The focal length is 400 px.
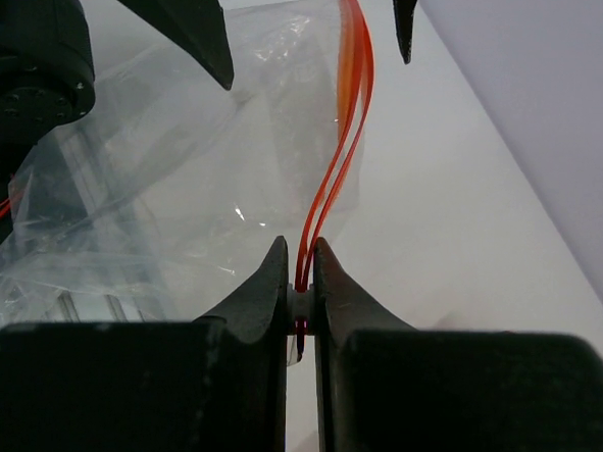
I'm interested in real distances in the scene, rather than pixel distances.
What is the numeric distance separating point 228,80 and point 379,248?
33.8cm

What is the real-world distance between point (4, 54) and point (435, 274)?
0.511 metres

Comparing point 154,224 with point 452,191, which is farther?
point 452,191

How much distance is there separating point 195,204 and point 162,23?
0.760 ft

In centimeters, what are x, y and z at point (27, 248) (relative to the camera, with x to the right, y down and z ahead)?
(-21.6, 1.7, 30.3)

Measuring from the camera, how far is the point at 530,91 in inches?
26.40

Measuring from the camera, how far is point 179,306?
356 millimetres

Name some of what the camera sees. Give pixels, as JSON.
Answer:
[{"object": "zipper", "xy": [350, 99]}]

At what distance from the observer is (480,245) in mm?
621

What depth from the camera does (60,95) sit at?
0.709ft

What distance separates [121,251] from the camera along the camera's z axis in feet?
1.135

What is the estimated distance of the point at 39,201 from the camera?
32.2 cm

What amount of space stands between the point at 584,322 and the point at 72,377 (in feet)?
2.690

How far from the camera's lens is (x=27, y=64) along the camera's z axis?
0.676 feet

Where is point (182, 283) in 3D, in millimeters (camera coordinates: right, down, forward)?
(-112, 50, 362)

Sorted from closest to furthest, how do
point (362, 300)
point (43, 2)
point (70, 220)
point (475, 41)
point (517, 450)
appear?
1. point (517, 450)
2. point (362, 300)
3. point (43, 2)
4. point (70, 220)
5. point (475, 41)

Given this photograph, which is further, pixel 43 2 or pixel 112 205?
pixel 112 205

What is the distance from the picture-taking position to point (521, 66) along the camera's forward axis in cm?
66.7
